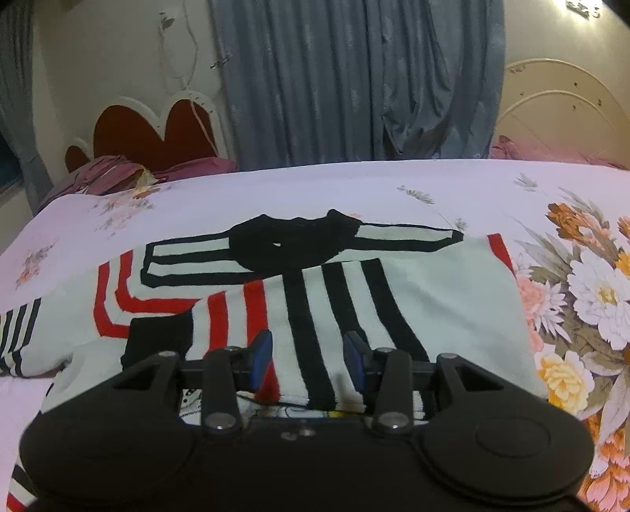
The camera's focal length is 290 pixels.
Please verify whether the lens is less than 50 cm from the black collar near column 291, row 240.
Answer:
yes
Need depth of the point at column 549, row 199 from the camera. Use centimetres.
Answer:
35.9
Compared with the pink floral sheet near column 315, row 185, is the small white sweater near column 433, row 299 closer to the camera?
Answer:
yes
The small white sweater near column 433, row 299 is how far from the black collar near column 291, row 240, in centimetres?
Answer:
17.7
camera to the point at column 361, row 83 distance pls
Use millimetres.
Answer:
1268
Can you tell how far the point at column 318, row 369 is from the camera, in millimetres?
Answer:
203
